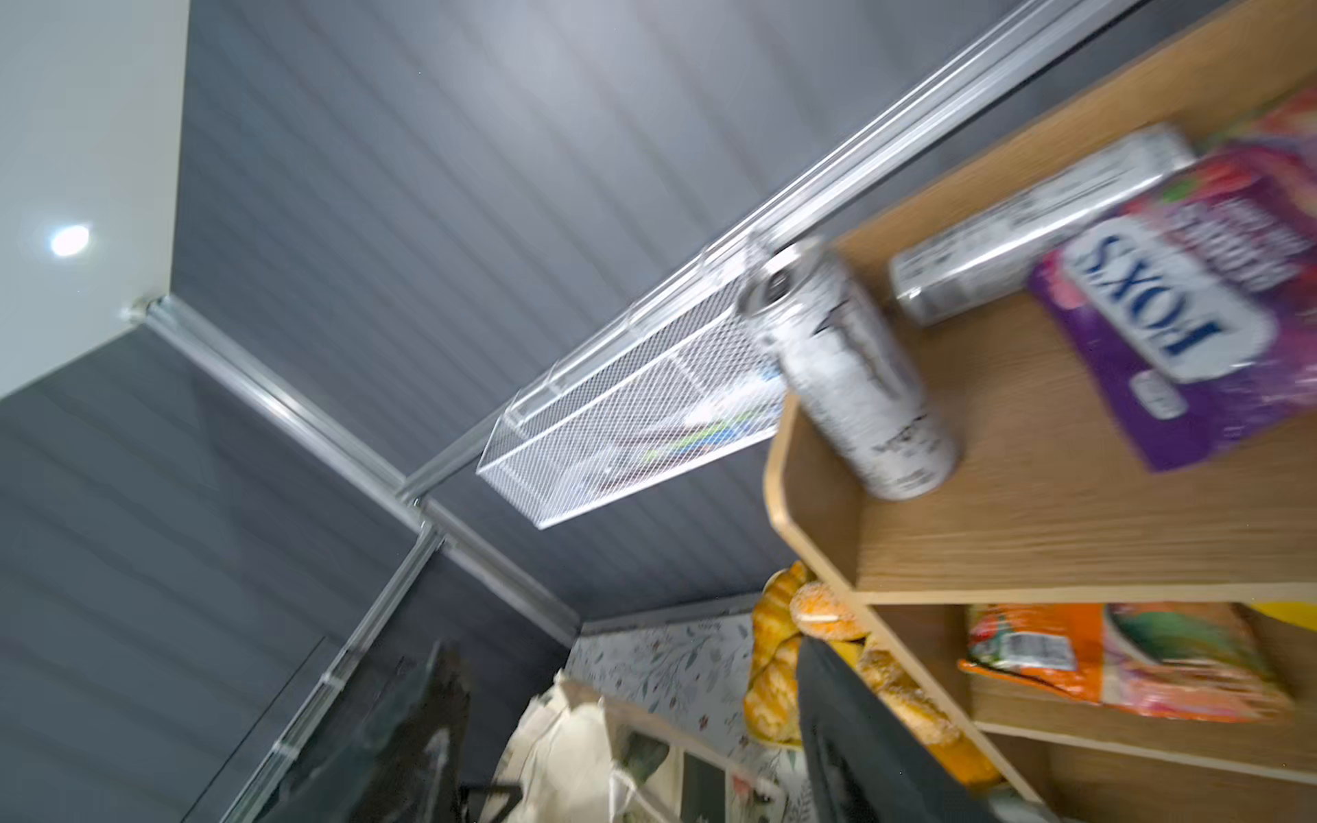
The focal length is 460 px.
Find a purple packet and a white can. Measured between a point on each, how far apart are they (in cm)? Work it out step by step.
Purple packet: pixel (1177, 293), depth ≈ 20.7 cm
White can: pixel (811, 315), depth ≈ 22.1 cm
Offset in the image plane ≈ 16.0 cm
Depth offset = 22.1 - 20.7 = 1.4 cm
Total distance = sqrt(offset in the image plane^2 + depth offset^2) = sqrt(16.0^2 + 1.4^2) = 16.1 cm
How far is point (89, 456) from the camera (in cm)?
65.1
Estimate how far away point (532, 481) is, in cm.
51.8
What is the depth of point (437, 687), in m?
0.08
